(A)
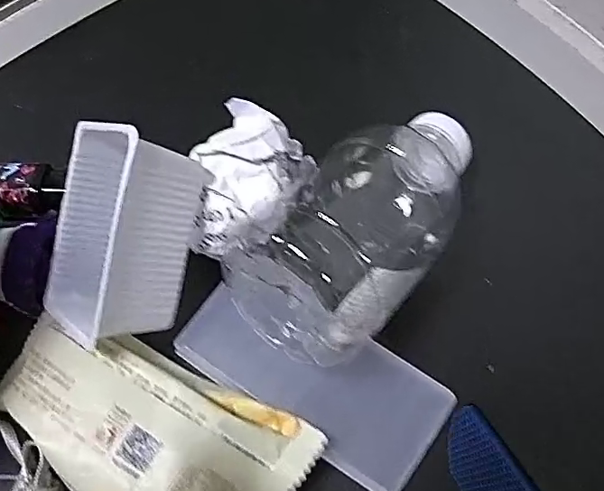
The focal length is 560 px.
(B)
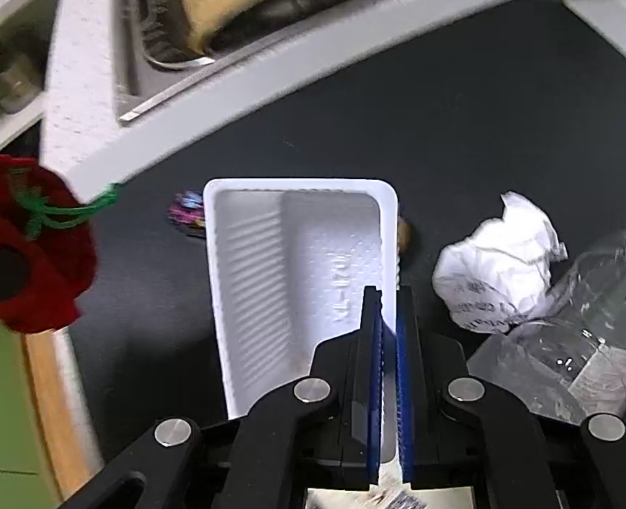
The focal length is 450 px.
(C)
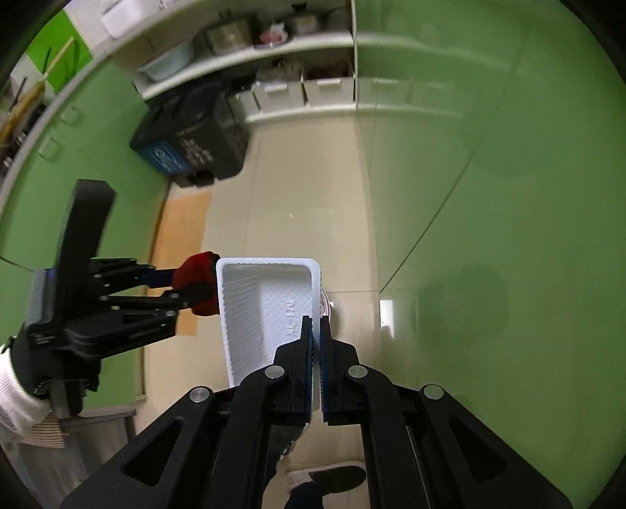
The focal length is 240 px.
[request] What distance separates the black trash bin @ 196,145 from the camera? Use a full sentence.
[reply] The camera depth at the black trash bin @ 196,145 is 73.2 centimeters.
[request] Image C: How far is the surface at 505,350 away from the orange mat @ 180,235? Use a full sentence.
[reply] The Euclidean distance from the surface at 505,350 to the orange mat @ 180,235 measures 107.4 centimeters.
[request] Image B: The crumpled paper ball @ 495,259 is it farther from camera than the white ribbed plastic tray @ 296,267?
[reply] Yes
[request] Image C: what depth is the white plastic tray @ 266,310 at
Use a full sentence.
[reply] Seen from the camera, the white plastic tray @ 266,310 lies at a depth of 15.2 centimeters.
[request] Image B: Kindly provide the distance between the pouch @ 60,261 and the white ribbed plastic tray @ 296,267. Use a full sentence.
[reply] The pouch @ 60,261 and the white ribbed plastic tray @ 296,267 sit about 8.6 centimeters from each other.
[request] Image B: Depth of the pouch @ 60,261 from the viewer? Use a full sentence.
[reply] The range from the camera to the pouch @ 60,261 is 14.1 centimeters.
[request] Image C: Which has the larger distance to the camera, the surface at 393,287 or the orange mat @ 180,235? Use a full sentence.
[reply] For the surface at 393,287 versus the orange mat @ 180,235, the deeper object is the orange mat @ 180,235.
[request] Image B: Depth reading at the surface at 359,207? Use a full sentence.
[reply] The z-distance from the camera to the surface at 359,207 is 14.1 centimeters.
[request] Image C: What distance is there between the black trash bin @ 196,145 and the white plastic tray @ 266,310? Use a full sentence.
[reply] Measured in 3D, the distance from the black trash bin @ 196,145 to the white plastic tray @ 266,310 is 85.3 centimeters.
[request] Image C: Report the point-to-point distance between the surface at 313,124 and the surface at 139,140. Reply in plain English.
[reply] Straight-line distance, the surface at 313,124 to the surface at 139,140: 76.9 centimeters.
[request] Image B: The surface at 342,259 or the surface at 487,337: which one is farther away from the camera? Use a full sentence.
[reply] Of the surface at 342,259 and the surface at 487,337, the more distant from the viewpoint is the surface at 487,337.
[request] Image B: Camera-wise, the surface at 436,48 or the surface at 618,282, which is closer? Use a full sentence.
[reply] In the depth comparison of the surface at 436,48 and the surface at 618,282, the closer one is the surface at 618,282.
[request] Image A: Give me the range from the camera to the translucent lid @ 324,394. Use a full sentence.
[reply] The z-distance from the camera to the translucent lid @ 324,394 is 21.2 centimeters.
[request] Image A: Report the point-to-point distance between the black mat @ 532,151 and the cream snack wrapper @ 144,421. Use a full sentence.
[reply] The black mat @ 532,151 and the cream snack wrapper @ 144,421 are 23.1 centimeters apart.
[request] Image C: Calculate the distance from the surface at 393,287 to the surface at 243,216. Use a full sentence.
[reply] The direct distance between the surface at 393,287 and the surface at 243,216 works out to 63.9 centimeters.
